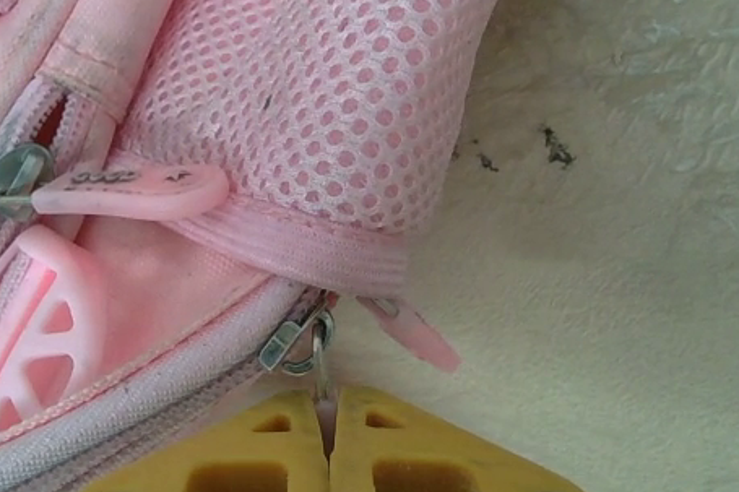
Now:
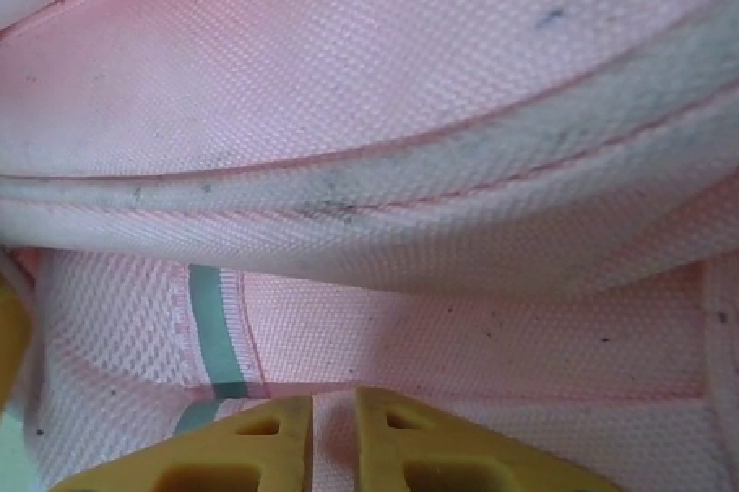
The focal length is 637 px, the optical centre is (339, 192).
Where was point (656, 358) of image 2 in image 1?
out of view
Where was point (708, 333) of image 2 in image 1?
out of view
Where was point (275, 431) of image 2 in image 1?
on the gripper
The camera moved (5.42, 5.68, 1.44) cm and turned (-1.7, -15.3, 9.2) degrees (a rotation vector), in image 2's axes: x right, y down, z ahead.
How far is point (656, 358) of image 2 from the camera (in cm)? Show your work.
Same point in image 1: out of view, so can't triangulate
Depth ≈ 7.6 cm
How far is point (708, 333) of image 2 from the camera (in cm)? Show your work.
Same point in image 1: out of view, so can't triangulate
Depth ≈ 7.1 cm
